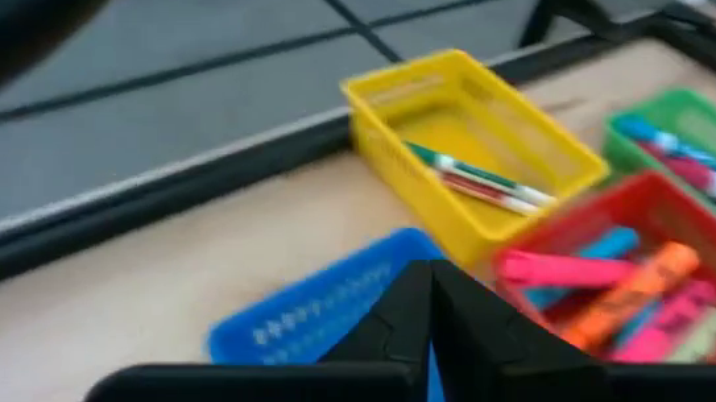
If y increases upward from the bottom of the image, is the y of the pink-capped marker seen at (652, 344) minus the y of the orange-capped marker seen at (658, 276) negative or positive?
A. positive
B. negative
B.

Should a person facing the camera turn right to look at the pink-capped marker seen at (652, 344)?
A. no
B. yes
A.

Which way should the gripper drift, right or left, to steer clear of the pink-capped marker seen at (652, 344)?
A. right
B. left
B.

